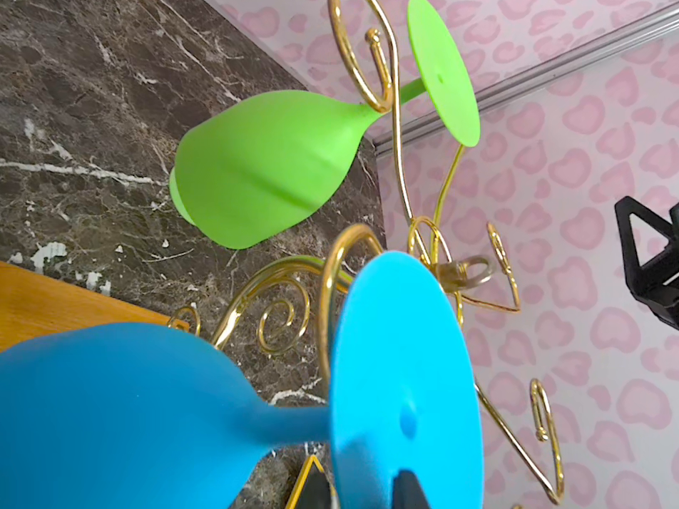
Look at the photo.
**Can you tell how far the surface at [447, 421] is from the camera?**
~12.9 cm

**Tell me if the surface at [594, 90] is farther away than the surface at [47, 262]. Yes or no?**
yes

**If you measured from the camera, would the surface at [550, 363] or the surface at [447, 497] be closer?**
the surface at [447, 497]

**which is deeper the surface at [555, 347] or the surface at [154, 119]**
the surface at [555, 347]

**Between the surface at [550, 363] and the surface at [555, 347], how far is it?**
~2.7 cm

